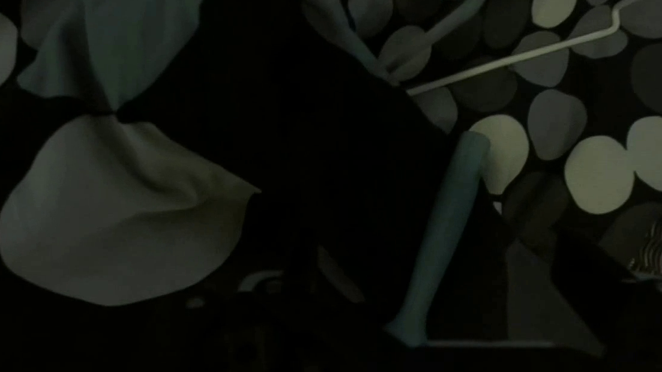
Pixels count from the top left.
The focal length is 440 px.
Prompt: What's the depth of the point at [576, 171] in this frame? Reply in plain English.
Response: The depth is 31.8 centimetres.

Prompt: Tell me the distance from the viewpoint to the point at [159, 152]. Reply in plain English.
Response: 20.2 centimetres or so.

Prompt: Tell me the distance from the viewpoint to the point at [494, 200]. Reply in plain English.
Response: I'd say 32.3 centimetres.

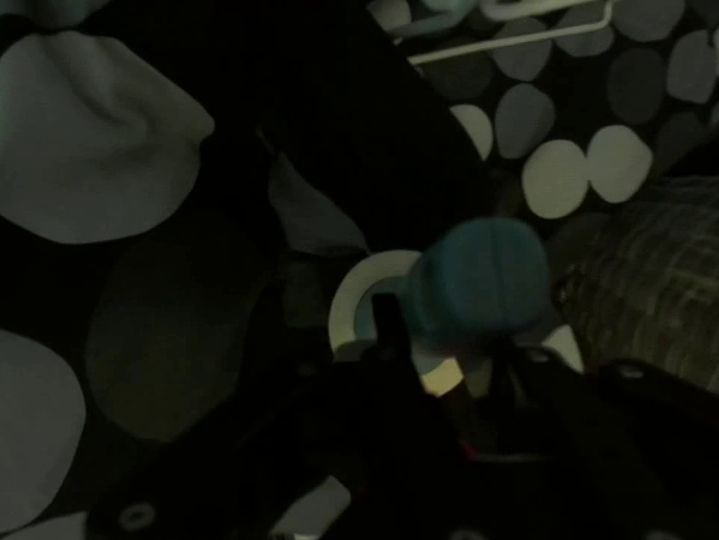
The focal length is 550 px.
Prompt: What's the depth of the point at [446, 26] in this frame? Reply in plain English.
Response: The depth is 38.9 centimetres.

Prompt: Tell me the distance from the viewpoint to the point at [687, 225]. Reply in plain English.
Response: 40.2 centimetres or so.

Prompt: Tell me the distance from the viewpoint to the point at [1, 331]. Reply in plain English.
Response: I'd say 24.5 centimetres.

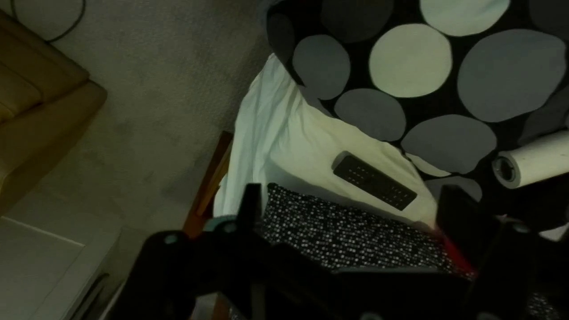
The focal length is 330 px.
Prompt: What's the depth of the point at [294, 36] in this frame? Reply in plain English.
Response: The depth is 48.7 centimetres.

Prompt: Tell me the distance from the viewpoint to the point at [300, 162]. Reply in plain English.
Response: 61.1 centimetres or so.

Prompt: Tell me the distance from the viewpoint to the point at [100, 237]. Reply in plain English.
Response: I'd say 151.9 centimetres.

